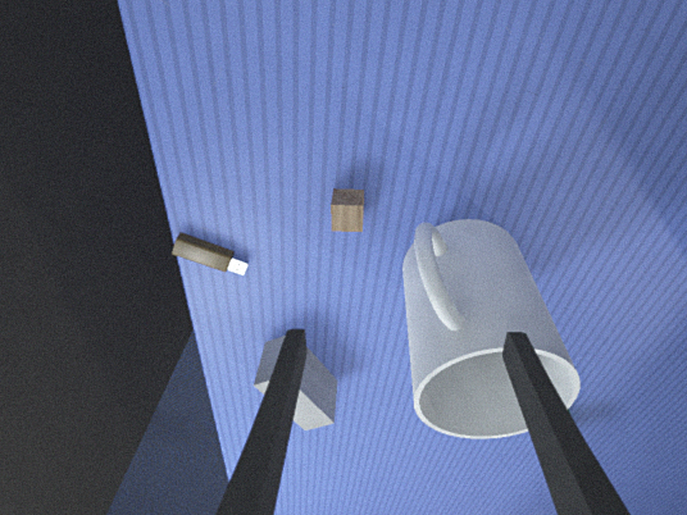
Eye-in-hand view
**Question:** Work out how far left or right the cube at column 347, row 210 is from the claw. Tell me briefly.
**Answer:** 2.7 centimetres to the left, more or less.

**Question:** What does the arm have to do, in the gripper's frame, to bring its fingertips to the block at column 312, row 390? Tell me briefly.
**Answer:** 6.7 centimetres to the left, 19.3 centimetres down and 14.6 centimetres forward.

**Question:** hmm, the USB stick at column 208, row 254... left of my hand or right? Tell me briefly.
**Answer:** Left, that's it.

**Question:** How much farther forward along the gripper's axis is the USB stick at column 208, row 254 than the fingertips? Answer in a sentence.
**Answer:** I'd say 15.1 centimetres.

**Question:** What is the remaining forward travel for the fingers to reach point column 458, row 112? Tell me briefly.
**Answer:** About 14.7 centimetres.

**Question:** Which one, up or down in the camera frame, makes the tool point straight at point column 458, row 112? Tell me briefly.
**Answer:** Needs to go up.

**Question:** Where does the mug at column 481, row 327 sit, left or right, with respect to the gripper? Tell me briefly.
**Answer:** Right, no doubt.

